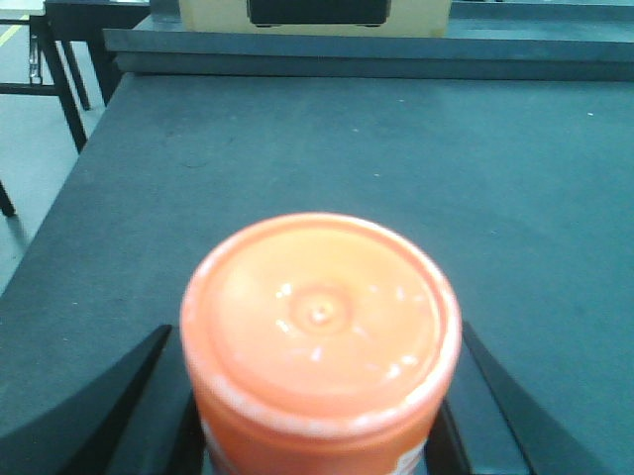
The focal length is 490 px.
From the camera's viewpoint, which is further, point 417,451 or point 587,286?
point 587,286

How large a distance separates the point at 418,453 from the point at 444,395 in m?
0.014

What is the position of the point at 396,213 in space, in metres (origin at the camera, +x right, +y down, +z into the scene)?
(0.113, -0.007, 0.627)

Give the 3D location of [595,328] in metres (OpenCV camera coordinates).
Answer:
(0.293, 0.111, 0.507)

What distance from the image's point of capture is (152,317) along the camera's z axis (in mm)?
502

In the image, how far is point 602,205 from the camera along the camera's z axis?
65.2 cm

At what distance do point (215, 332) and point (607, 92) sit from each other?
986 millimetres

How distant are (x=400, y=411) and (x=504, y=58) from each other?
913mm

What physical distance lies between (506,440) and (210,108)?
780 millimetres

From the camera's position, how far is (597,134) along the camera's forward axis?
2.547ft

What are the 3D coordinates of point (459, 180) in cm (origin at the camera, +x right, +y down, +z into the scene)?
(20.8, -5.3, 68.1)

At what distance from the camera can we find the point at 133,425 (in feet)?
0.274

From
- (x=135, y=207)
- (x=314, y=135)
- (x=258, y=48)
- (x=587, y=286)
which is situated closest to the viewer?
(x=587, y=286)

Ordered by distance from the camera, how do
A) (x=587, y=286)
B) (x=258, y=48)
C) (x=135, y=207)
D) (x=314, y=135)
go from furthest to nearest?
(x=258, y=48), (x=314, y=135), (x=135, y=207), (x=587, y=286)

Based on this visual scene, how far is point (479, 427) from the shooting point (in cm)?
8.0

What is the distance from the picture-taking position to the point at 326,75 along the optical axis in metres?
0.881

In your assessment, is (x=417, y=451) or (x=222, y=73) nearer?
(x=417, y=451)

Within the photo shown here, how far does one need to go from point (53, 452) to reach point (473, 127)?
79.4 cm

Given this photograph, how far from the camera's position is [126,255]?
56.5 cm

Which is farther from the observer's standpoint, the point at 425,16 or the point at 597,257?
the point at 425,16

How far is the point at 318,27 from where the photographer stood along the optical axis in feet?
2.786

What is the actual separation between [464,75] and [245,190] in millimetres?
489

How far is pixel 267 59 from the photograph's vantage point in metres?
0.858
